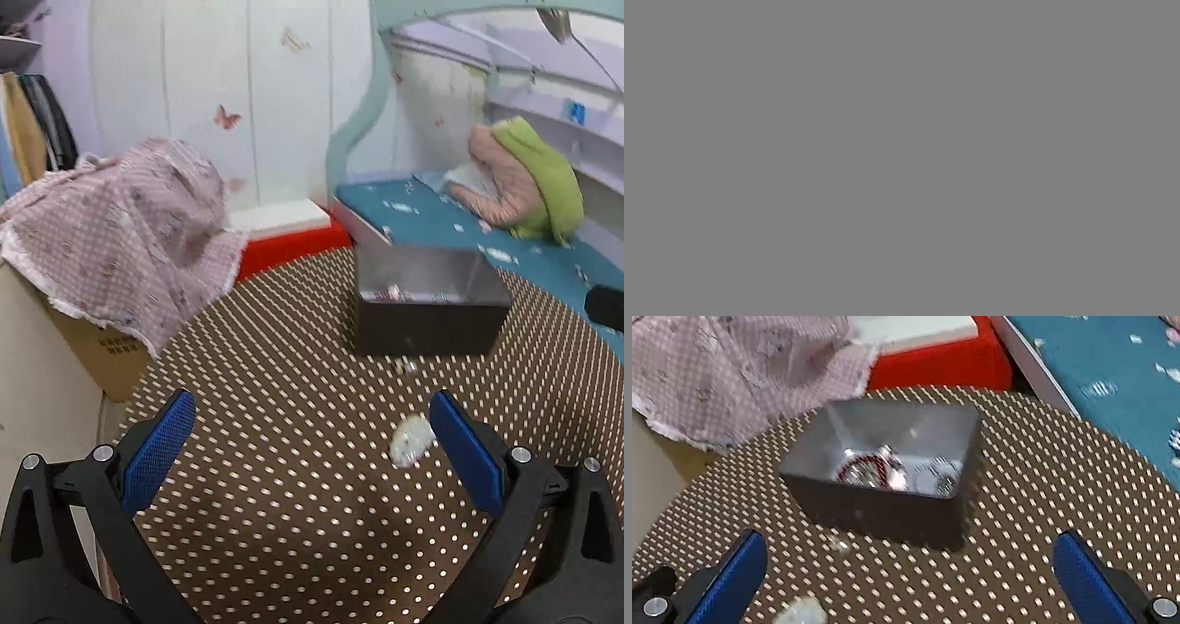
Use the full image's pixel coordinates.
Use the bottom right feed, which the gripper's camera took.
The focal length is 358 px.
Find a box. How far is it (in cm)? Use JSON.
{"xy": [886, 502], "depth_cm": 23.6}
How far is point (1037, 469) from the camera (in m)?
0.298
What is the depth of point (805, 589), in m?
0.250
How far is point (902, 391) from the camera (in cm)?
42.9
